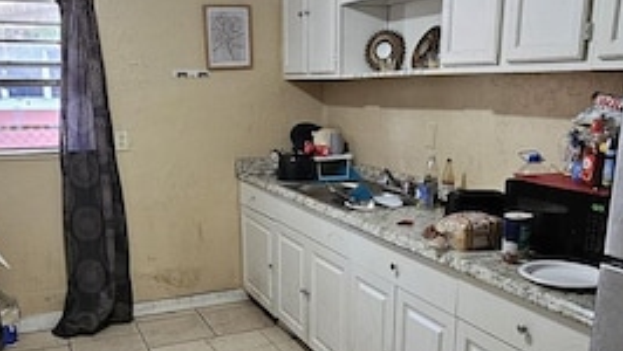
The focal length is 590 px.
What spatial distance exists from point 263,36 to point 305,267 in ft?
5.23

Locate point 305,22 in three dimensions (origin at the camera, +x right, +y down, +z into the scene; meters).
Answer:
(-0.04, -0.86, 3.55)

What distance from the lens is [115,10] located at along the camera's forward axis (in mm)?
3439

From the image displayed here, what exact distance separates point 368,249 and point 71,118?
1931mm

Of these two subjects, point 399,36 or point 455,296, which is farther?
point 399,36

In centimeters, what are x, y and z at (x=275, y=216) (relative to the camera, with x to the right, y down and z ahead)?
(-21, 25, 337)

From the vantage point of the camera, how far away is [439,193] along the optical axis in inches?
112

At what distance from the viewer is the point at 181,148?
3.70 m

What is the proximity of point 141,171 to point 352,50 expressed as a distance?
1457 millimetres

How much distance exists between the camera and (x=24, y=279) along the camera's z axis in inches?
133

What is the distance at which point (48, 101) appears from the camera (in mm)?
3383

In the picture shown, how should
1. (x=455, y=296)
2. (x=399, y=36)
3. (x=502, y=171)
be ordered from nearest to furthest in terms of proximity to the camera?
(x=455, y=296) < (x=502, y=171) < (x=399, y=36)

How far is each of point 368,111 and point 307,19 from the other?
2.06 feet

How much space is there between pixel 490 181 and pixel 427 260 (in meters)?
0.75

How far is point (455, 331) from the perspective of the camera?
1935 mm

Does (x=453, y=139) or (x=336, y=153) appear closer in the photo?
(x=453, y=139)

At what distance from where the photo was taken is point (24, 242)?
11.0ft

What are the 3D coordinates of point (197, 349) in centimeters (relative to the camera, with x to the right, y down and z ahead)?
(-64, 99, 320)

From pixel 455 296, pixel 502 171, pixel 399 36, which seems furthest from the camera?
pixel 399 36

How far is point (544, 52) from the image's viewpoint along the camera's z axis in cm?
197

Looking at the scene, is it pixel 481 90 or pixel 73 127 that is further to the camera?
pixel 73 127

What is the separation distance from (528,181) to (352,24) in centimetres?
153

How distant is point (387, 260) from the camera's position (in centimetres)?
231
